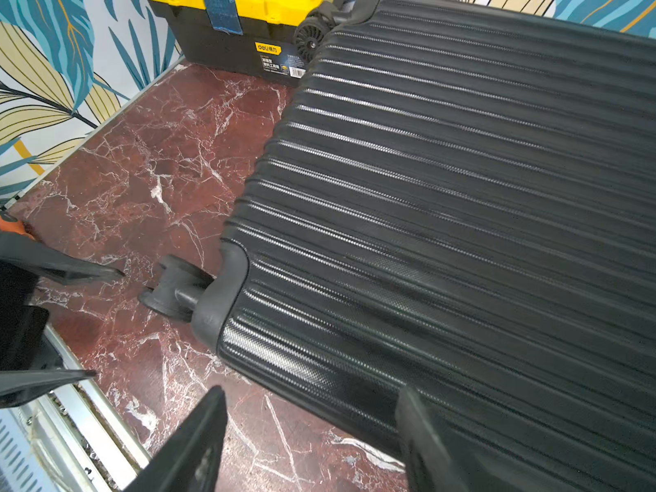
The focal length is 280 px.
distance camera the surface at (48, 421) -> Depth: 354mm.
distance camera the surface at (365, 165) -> Depth: 221mm.
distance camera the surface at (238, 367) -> Depth: 171mm.
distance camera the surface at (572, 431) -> Depth: 153mm.
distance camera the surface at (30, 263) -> Depth: 194mm.
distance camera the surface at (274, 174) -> Depth: 221mm.
